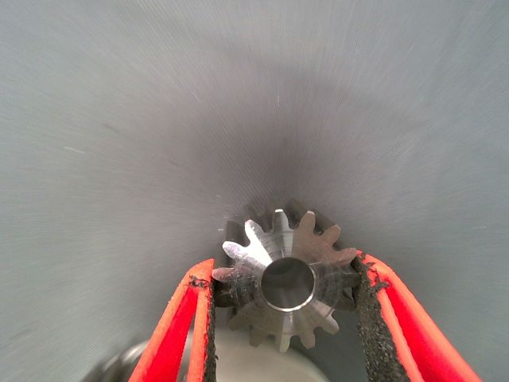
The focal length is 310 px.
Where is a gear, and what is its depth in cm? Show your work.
Location: (262, 284)
Edge pixels: (261, 342), (307, 212)
Size in pixels = sqrt((307 - 261)**2 + (342 - 212)**2) = 138 px
Real size ~ 3.8 cm
Distance = focal length * real size / size in pixels = 310 * 3.8 / 138 = 8.5 cm
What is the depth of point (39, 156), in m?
0.093
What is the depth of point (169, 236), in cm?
10.0
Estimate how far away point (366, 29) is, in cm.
9.8
